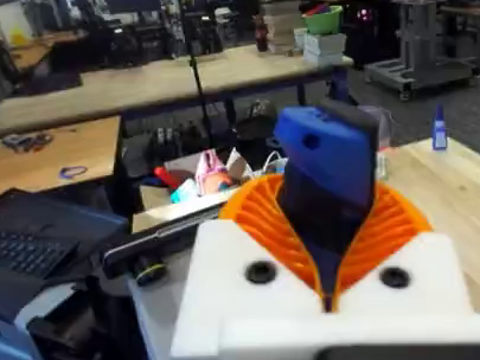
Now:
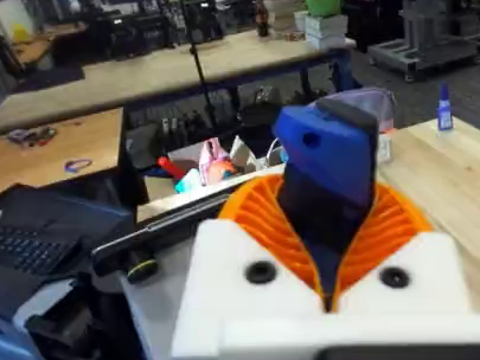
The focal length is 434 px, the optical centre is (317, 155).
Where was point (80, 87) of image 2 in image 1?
[77, 94]
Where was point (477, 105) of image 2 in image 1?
[470, 127]
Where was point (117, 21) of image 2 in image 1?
[118, 31]
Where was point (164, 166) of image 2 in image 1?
[160, 175]
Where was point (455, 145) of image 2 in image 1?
[449, 164]
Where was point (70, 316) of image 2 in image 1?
[70, 319]
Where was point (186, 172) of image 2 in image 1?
[182, 182]
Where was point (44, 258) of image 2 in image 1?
[38, 263]
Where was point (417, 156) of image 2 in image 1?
[412, 175]
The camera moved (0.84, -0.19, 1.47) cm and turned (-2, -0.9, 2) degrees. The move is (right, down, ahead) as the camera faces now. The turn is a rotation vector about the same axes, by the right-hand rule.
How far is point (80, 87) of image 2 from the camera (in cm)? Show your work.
In image 1: (77, 94)
Lens distortion: small
With the camera's turn undone = (77, 94) rotated by (2, 0.9, -2) degrees = (82, 87)
Disparity in x = 82 - 80 = 2 px, too small to triangulate
Depth ≈ 235.4 cm
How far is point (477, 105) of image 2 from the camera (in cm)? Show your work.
In image 1: (470, 127)
Lens distortion: small
With the camera's turn undone = (470, 127) rotated by (2, 0.9, -2) degrees = (477, 106)
Disparity in y = 106 - 105 = 1 px, too small to triangulate
Depth ≈ 310.6 cm
